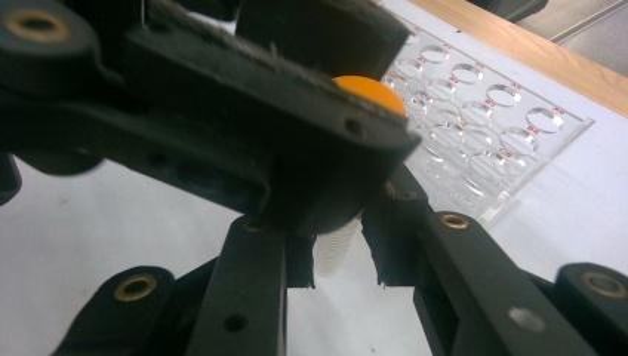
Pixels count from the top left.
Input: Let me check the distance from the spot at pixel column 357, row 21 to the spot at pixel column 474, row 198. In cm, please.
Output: Somewhere around 10 centimetres.
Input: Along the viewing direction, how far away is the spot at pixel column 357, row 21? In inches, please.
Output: Close to 3 inches.
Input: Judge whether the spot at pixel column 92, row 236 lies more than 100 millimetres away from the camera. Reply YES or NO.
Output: YES.
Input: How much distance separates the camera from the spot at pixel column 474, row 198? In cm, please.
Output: It's about 14 centimetres away.
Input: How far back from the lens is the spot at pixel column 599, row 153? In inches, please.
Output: 9 inches or so.
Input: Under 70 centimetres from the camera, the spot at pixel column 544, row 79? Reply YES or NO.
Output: YES.
